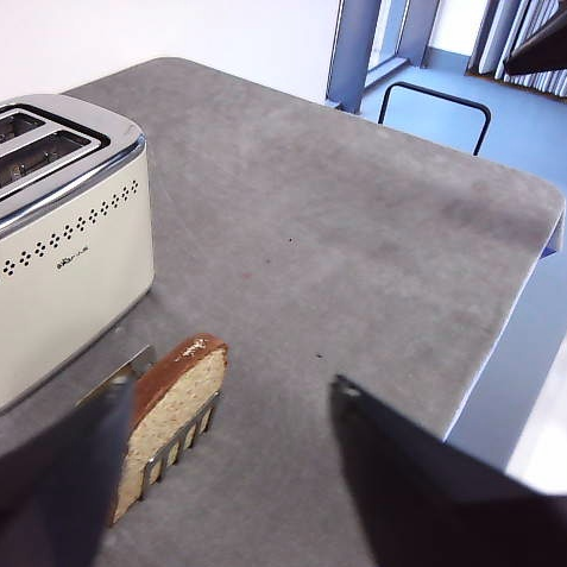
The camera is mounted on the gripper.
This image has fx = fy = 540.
Tool tip moves 6 centimeters along its heading. Still short of the bread near (174, 391) afterwards?

yes

lateral offset of the toaster near (0, 225) from the gripper fingers?

15.2 centimeters to the left

What's the left-right separation from the fingertips to the bread near (174, 391)?

3.4 centimeters to the left

